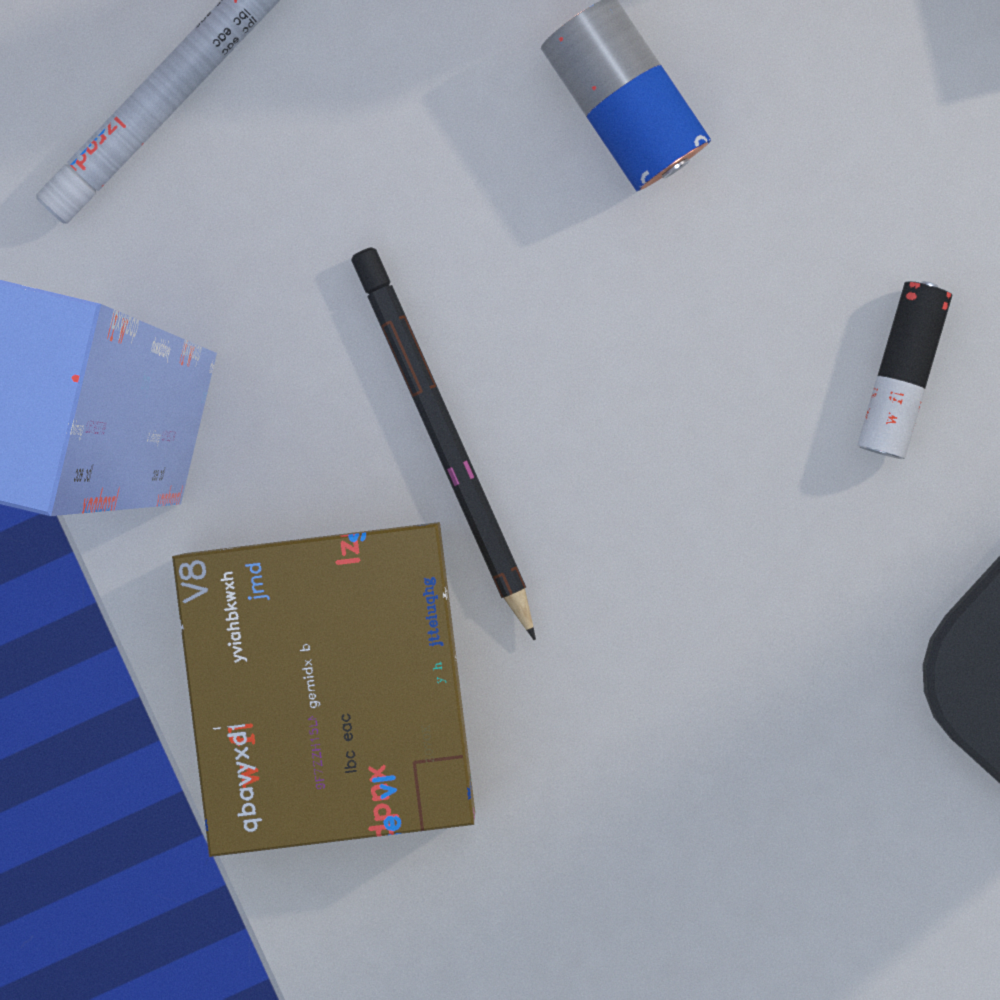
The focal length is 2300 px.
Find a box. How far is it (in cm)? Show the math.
Location: (324, 689)
Edge pixels: (305, 538), (342, 840)
Apparent size = √((342 − 305)² + (840 − 538)²) = 304 px
Actual size ≈ 8.6 cm
Distance from the camera = focal length × actual size / apparent size = 2300 × 8.6 / 304 = 65.1 cm
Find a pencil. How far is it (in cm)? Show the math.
Location: (443, 433)
Edge pixels: (361, 250), (534, 639)
Apparent size = √((534 − 361)² + (639 − 250)²) = 426 px
Actual size ≈ 12.4 cm
Distance from the camera = focal length × actual size / apparent size = 2300 × 12.4 / 426 = 66.9 cm
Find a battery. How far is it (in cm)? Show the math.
Location: (905, 369)
Edge pixels: (880, 453), (930, 282)
Apparent size = √((930 − 880)² + (453 − 282)²) = 178 px
Actual size ≈ 5.1 cm
Distance from the camera = focal length × actual size / apparent size = 2300 × 5.1 / 178 = 65.9 cm
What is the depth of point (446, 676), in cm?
64.9
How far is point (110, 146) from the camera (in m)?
0.662
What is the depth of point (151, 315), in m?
0.675
